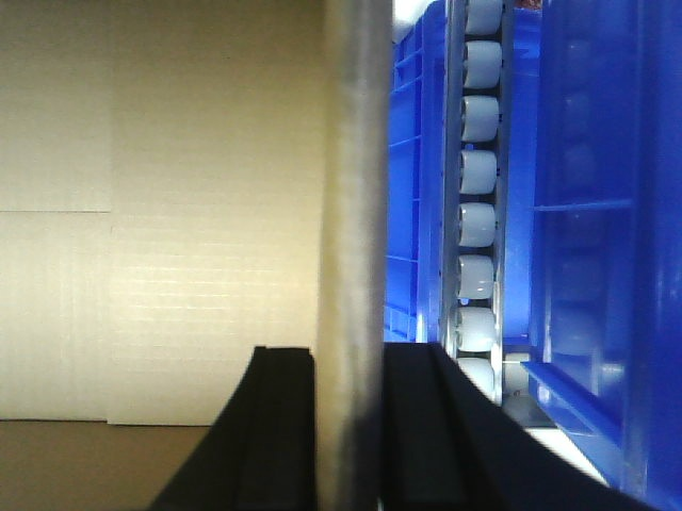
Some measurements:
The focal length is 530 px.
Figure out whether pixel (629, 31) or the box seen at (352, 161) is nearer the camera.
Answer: It's the box seen at (352, 161).
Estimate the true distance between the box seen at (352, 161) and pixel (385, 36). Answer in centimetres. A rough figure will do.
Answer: Close to 2 centimetres.
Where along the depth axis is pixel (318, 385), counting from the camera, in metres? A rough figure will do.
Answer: Estimated at 0.09 metres.
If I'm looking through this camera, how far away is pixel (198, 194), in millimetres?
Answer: It's 310 millimetres away.
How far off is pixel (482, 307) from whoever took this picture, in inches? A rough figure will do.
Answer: 14 inches.
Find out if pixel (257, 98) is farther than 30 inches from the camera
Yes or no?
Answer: no
